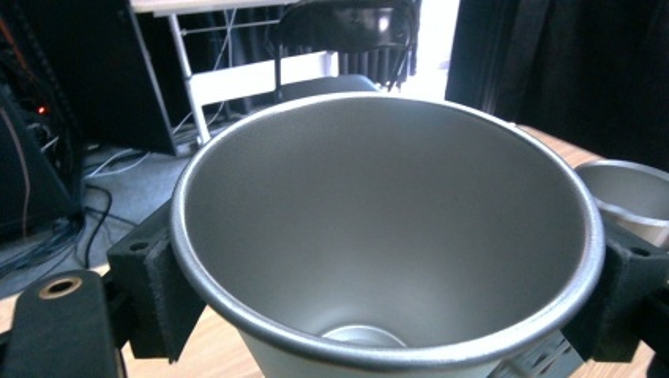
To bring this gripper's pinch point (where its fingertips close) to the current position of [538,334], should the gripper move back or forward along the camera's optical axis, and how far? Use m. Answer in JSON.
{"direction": "back", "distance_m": 0.063}

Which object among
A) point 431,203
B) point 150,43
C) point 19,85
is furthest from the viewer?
point 150,43

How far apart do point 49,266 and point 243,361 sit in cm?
126.7

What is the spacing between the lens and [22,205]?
1.082 m

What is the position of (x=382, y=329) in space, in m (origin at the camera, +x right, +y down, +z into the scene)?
(0.020, 0.060, 0.145)

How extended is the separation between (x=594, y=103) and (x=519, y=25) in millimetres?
399

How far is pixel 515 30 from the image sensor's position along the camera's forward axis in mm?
1315

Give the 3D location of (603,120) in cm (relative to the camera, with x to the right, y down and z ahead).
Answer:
(96.7, -24.9, 122.2)

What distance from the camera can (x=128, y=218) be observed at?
4.545ft

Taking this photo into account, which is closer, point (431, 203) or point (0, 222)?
point (431, 203)

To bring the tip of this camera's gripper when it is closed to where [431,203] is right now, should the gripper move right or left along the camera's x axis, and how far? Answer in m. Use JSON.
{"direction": "right", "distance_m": 0.024}

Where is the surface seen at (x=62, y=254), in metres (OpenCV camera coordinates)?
(-0.974, 0.233, 1.214)

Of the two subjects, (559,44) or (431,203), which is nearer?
(431,203)

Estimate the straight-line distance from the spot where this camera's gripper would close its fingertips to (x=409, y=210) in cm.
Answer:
2.1

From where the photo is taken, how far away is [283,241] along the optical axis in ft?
0.384

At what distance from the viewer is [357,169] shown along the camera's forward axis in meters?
0.124

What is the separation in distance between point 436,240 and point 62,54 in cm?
188.3

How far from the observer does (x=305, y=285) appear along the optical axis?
0.435ft

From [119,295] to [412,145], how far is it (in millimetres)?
91

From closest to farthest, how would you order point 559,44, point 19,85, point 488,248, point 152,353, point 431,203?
point 152,353, point 488,248, point 431,203, point 559,44, point 19,85

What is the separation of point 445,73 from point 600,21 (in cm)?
140.1

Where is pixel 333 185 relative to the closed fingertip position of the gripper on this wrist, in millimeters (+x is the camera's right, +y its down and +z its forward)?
(-10, -9, 11)

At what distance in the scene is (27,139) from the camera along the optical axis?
3.421 ft

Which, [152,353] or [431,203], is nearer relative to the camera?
[152,353]

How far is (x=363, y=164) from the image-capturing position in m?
0.124

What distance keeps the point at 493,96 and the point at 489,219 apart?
1560 millimetres

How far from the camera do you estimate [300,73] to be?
1.748 m
